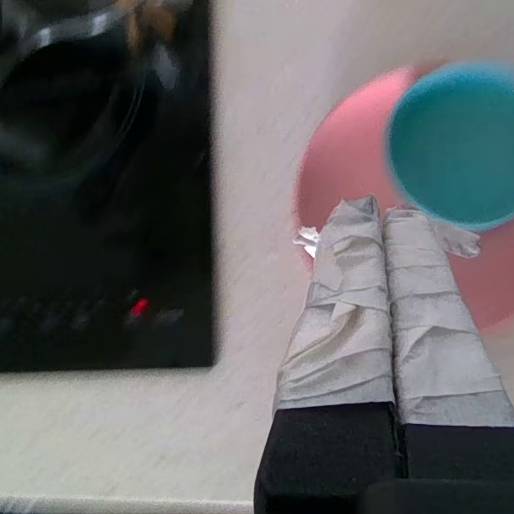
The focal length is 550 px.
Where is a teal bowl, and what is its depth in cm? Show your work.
Pixel: (472, 132)
Endpoints: (433, 71), (511, 219)
Apparent size = √((511 - 433)² + (219 - 71)²) = 167 px
Real size ≈ 10.6 cm
Depth = focal length × real size / apparent size = 550 × 10.6 / 167 = 34.9 cm
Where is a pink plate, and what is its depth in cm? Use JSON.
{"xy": [506, 277], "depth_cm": 38.2}
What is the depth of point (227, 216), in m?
0.435
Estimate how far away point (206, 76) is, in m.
0.453
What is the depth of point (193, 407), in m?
0.428
